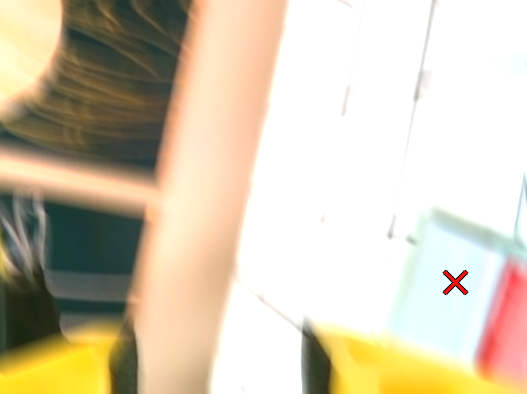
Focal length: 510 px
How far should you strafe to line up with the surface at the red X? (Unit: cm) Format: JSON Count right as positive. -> {"right_cm": 12.8}
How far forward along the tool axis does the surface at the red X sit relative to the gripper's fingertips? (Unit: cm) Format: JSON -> {"value_cm": 14.6}
